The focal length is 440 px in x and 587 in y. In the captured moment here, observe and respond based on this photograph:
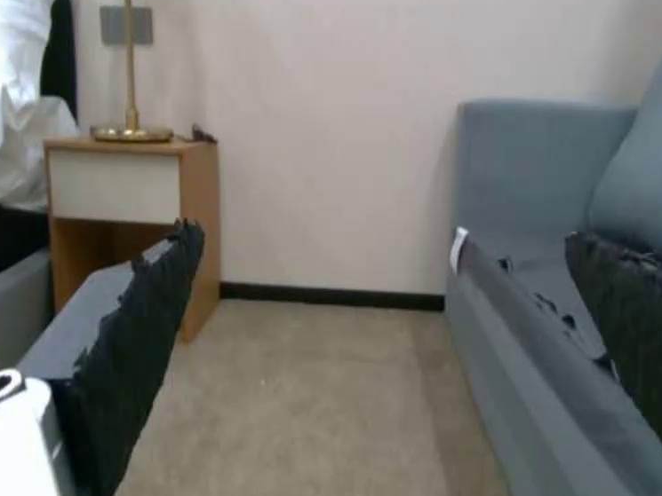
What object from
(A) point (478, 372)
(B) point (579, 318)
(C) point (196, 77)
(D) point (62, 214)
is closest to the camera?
(B) point (579, 318)

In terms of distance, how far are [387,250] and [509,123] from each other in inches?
20.41

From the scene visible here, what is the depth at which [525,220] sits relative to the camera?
1328 millimetres

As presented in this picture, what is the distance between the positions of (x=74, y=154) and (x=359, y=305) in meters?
0.970

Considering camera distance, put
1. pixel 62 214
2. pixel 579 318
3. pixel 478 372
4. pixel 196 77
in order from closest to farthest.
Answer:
pixel 579 318 → pixel 478 372 → pixel 62 214 → pixel 196 77

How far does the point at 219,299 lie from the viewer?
5.306 feet

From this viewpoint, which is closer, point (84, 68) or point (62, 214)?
point (62, 214)

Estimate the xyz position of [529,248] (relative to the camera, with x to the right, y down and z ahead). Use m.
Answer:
(0.471, 0.000, 1.011)

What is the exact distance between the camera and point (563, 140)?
129.7 centimetres

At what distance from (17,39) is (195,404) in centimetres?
98.9

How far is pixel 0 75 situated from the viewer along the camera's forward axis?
122.2 cm

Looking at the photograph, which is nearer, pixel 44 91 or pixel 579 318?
pixel 579 318

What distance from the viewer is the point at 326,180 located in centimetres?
154.1

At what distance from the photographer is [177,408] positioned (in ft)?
3.428

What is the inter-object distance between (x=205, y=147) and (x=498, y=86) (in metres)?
0.987

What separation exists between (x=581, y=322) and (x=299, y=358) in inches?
31.46

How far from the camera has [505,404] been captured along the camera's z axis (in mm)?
826

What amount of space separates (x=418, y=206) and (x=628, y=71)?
0.771m

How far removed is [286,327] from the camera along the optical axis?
4.703 ft

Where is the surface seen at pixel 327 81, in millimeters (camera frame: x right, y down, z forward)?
(-10, -431, 1488)

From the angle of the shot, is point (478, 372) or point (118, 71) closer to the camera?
point (478, 372)

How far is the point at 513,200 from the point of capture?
52.42 inches

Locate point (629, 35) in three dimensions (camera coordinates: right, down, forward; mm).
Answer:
(989, -527, 1384)
